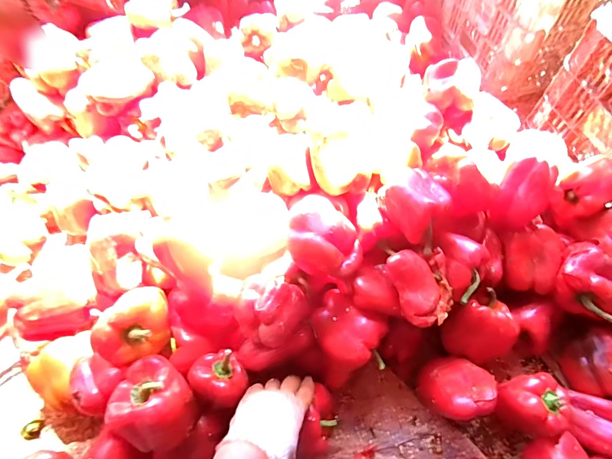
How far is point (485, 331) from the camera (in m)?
0.571
